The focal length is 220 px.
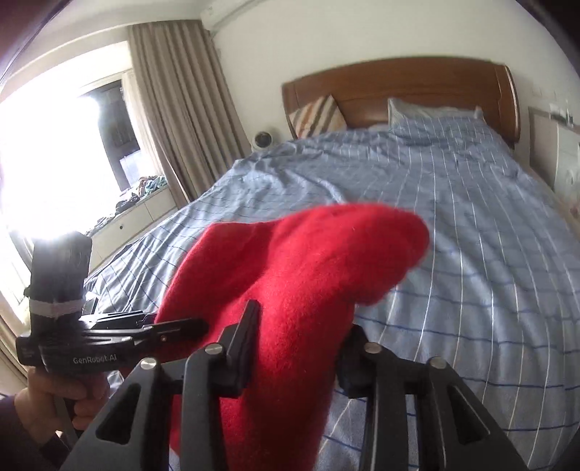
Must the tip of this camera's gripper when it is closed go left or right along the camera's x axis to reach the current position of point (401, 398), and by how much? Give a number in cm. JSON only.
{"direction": "right", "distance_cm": 3.1}

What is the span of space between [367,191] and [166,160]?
5.732ft

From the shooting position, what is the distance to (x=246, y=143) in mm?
2221

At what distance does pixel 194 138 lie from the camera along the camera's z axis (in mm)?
1742

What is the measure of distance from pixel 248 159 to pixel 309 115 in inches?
26.61

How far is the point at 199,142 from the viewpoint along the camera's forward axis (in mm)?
1810

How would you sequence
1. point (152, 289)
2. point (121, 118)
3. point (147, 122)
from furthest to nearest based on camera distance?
point (121, 118) → point (147, 122) → point (152, 289)

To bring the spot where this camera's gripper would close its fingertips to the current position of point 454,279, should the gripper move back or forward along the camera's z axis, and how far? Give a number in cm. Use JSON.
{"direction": "forward", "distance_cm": 12.7}

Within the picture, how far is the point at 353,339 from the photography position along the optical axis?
8.2cm

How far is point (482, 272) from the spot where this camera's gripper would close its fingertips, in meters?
0.300

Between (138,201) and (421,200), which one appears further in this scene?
(138,201)

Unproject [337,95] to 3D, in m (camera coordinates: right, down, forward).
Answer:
(0.318, -1.112, 1.310)

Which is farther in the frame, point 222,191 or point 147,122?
point 147,122

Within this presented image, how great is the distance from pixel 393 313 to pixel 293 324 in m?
0.220

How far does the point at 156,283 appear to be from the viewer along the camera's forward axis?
460mm

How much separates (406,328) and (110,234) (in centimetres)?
199.2

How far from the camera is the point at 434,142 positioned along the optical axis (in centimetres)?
80.5

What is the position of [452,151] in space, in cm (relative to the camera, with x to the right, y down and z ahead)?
(66.1, -40.3, 68.6)

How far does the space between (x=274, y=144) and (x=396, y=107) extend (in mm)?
1267

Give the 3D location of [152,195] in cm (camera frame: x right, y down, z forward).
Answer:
(-123.4, -46.9, 164.2)

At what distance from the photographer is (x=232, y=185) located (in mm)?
988

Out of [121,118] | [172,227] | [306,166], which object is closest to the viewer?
[172,227]

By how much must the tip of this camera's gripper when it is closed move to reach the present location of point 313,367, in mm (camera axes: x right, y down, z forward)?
(6, 7, -55)

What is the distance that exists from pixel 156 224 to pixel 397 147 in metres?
1.878

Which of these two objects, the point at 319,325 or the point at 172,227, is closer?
the point at 319,325

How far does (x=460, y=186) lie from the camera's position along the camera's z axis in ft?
1.562

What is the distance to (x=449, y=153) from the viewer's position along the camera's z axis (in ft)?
2.239
